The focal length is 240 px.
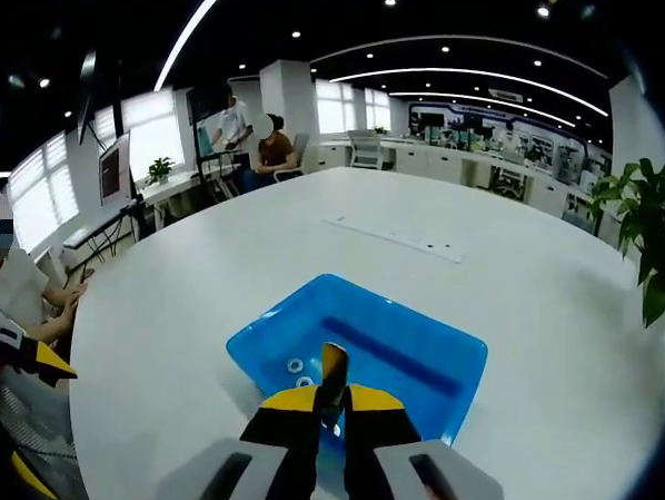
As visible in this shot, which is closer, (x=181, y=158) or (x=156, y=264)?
(x=156, y=264)

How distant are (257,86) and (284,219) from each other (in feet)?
16.256

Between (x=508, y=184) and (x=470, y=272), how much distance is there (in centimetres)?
442.3

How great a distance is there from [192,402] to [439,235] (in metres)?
0.449

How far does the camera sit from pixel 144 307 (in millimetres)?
272

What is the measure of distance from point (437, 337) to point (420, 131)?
5224mm

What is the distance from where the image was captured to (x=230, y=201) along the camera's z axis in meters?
0.736

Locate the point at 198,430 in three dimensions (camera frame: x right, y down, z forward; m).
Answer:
(-0.114, 0.148, 0.129)

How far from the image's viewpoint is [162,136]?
3.045 meters

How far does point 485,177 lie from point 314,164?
9.801ft

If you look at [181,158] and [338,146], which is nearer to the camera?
[338,146]

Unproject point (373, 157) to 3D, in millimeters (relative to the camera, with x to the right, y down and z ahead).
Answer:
(486, -1120, 2659)

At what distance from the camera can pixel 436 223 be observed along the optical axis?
46.2cm

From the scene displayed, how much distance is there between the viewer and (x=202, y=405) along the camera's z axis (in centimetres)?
15.2

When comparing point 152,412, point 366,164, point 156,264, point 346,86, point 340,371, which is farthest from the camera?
point 346,86

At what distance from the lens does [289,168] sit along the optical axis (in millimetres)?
2036

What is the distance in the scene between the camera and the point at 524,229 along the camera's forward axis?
42.9cm

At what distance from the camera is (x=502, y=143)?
330.8 cm

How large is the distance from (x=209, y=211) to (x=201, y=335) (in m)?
0.542

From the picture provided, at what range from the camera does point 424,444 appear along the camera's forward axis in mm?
47

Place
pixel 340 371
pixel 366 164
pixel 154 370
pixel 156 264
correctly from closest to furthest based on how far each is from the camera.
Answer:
pixel 340 371
pixel 154 370
pixel 156 264
pixel 366 164

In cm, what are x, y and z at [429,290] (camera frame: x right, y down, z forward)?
(12.4, 4.9, 27.8)

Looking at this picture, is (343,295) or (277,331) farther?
(343,295)
